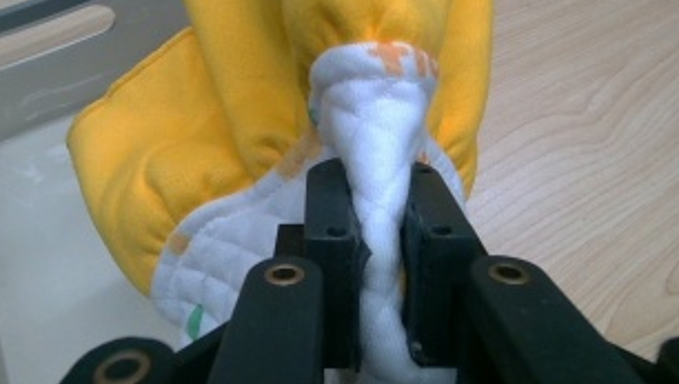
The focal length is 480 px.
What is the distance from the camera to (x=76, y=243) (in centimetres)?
28.4

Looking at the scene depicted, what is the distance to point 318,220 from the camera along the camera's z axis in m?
0.083

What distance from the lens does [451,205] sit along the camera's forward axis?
88 millimetres

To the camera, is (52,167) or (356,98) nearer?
(356,98)

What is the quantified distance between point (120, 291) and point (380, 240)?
23.2cm

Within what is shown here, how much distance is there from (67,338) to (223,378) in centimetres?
25.7

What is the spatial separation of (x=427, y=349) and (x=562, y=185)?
0.876 ft

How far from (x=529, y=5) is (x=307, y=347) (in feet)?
1.298

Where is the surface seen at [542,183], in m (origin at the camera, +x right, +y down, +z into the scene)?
(0.131, -0.006, 0.318)

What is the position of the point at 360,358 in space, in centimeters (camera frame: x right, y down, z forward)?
(0.4, 3.0, 8.9)

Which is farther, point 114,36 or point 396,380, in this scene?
point 114,36

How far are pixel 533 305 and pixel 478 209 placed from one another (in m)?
0.250

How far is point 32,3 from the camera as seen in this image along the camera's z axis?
24.9cm

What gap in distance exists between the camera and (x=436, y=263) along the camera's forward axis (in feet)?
0.262

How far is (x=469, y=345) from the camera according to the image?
3.07 inches

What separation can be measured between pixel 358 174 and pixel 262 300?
36 millimetres

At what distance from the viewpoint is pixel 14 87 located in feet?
0.929

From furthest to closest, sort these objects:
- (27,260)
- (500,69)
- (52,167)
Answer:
(500,69) > (52,167) > (27,260)

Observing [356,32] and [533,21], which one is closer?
[356,32]

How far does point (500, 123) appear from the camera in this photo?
1.100 ft

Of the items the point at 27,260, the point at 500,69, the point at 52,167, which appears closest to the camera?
the point at 27,260

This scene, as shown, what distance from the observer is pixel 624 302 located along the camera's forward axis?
0.288m

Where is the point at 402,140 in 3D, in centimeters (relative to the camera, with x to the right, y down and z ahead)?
(1.2, -1.0, 9.4)
